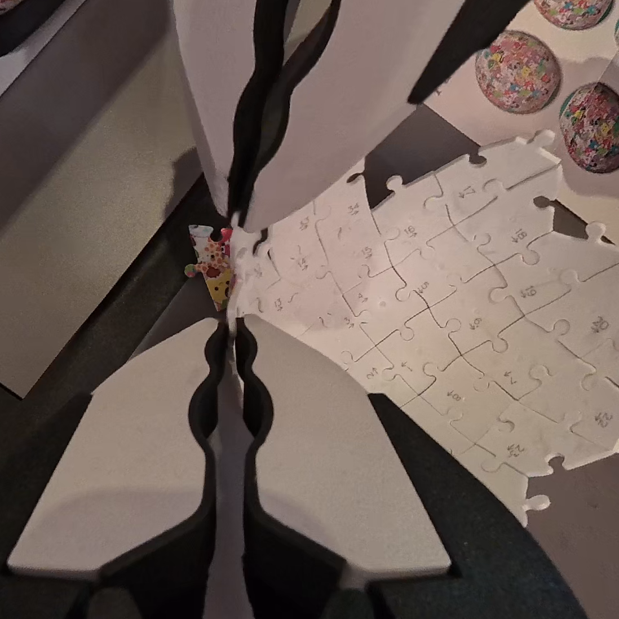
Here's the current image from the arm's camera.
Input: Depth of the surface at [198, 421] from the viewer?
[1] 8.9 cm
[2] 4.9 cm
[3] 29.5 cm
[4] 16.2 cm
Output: [1]
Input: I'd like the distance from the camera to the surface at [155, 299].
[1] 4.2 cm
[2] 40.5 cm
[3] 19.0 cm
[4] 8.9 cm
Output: [3]
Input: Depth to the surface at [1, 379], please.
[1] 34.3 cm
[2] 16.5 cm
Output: [2]
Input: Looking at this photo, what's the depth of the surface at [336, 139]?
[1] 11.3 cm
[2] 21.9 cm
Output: [1]
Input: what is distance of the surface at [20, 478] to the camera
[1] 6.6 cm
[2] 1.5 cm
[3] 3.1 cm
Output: [1]
